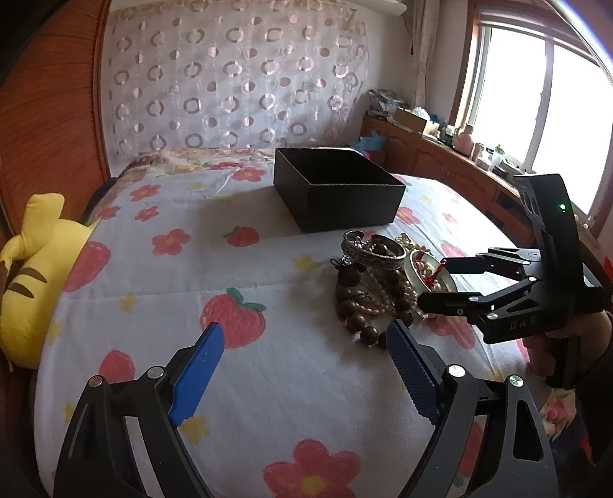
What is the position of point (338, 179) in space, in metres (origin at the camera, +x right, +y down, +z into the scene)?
(0.049, -0.122, 0.339)

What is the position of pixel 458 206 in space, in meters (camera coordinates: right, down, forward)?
(0.306, -0.108, 0.393)

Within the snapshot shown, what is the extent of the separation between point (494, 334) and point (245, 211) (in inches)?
10.53

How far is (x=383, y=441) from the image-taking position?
0.11 meters

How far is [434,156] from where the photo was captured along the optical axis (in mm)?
1353

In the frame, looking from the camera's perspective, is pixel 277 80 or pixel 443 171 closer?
pixel 443 171

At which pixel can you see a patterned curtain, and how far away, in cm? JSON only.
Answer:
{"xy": [230, 84], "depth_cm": 142.4}

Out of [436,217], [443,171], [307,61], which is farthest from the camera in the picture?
[307,61]

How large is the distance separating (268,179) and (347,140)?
2.06m

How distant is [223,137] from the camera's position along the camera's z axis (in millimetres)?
1724

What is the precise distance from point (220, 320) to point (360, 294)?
0.11 metres

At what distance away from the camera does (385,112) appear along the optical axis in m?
1.74

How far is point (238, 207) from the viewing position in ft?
0.90

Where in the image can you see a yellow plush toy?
(35, 276)

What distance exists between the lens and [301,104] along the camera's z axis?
172.5 cm

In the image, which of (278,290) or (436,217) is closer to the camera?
(278,290)

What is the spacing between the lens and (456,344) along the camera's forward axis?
0.535 feet

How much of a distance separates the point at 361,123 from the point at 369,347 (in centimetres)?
235.8

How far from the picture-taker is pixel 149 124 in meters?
1.37

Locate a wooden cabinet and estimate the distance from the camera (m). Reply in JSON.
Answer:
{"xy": [441, 161], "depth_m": 1.311}
